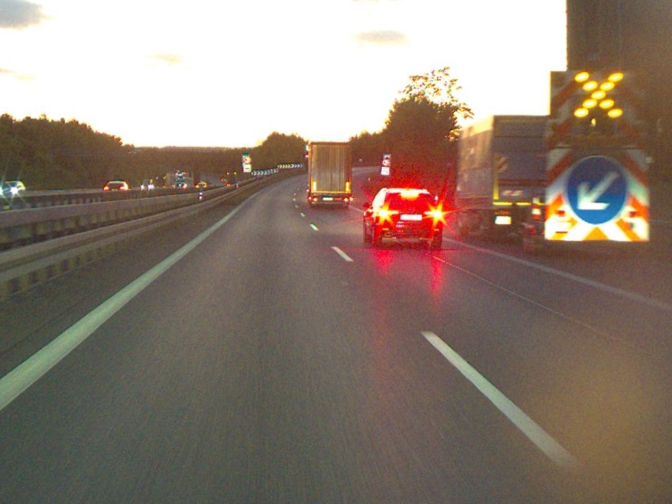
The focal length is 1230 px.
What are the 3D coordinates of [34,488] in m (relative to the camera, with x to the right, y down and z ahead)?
(-1.52, 1.13, 6.24)

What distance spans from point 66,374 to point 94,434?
100 inches

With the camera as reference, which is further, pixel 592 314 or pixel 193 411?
pixel 592 314

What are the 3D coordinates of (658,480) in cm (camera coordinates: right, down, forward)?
(168, 113, 658)

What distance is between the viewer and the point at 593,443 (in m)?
7.51

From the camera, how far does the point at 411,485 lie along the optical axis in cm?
647

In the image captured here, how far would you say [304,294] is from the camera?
17510 millimetres

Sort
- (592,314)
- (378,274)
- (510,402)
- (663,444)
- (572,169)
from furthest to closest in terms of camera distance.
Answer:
(572,169) > (378,274) > (592,314) > (510,402) > (663,444)

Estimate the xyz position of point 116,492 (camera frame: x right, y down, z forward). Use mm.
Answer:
(-1108, 1151, 6261)

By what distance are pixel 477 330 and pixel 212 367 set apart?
12.9 ft

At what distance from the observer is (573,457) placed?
23.6 ft

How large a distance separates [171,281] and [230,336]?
6887mm

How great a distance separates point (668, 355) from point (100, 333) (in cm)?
558

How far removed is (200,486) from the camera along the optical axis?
633cm

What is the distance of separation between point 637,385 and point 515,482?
369 cm

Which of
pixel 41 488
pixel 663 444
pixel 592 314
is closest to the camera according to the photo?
pixel 41 488

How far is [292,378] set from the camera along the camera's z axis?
32.7 ft

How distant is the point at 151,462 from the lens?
6.91 metres

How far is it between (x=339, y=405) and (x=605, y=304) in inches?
334

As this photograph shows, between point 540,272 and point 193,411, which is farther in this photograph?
point 540,272

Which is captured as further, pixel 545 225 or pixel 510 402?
pixel 545 225

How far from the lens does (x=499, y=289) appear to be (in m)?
18.6

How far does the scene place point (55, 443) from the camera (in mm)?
7353
